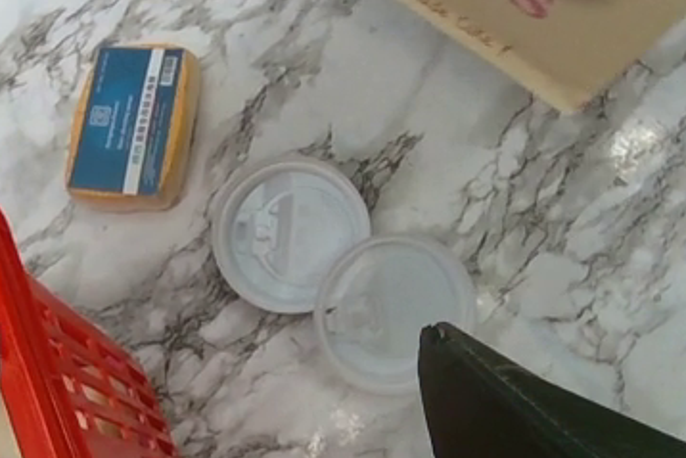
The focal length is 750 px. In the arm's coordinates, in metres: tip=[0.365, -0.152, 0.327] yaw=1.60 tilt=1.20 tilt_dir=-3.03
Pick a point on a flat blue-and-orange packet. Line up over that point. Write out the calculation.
Flat blue-and-orange packet: pixel (131, 123)
Spot straight below the gripper: (341, 435)
Gap right in the image ≈ -0.120 m
Gap up in the image ≈ 0.193 m
Image right, in the arm's axes = (cos(yaw), sin(yaw)) = (cos(1.60), sin(1.60)) = (-0.029, 1.000)
Image up, in the arm's axes = (-sin(yaw), cos(yaw)) = (-1.000, -0.029)
Move = gap right · image right + gap up · image up = -0.120 · (-0.029, 1.000) + 0.193 · (-1.000, -0.029) = (-0.190, -0.126) m
Target = tip + move = (0.365, -0.152) + (-0.190, -0.126) = (0.175, -0.278) m
Length of the move = √((-0.190)² + (-0.126)²) = 0.228 m
Lined up to begin with (within 0.02 m)? 0.228 ≥ 0.02, so no
